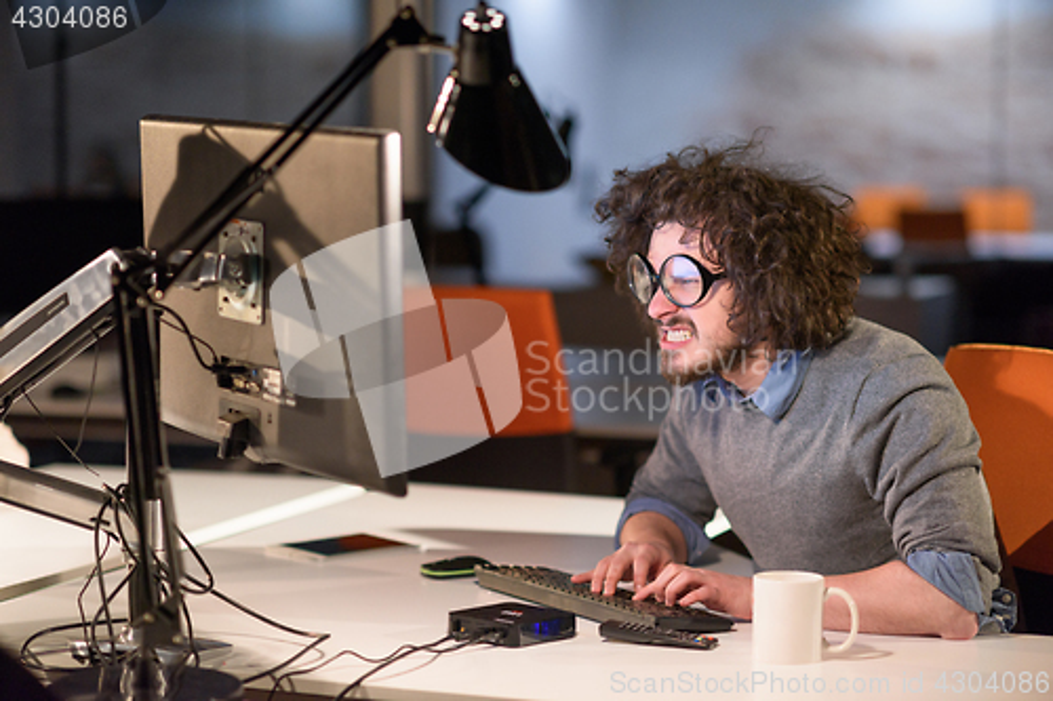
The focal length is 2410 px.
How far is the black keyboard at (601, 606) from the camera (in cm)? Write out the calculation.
Opposite edges: (475, 567), (721, 632)
Actual span ≈ 32.0 cm
Apparent span = √((721 − 475)² + (632 − 567)²) = 254 px
Depth = focal length × actual span ÷ apparent span = 2410 × 32.0 ÷ 254 = 303.6 cm
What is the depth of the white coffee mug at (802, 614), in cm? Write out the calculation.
Opposite edges: (751, 617), (859, 617)
Actual span ≈ 12.6 cm
Apparent span = 859 − 751 = 108 px
Depth = focal length × actual span ÷ apparent span = 2410 × 12.6 ÷ 108 = 281.2 cm
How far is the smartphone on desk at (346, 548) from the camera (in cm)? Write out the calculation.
Opposite edges: (273, 557), (399, 541)
Actual span ≈ 17.8 cm
Apparent span = √((399 − 273)² + (557 − 541)²) = 127 px
Depth = focal length × actual span ÷ apparent span = 2410 × 17.8 ÷ 127 = 337.8 cm
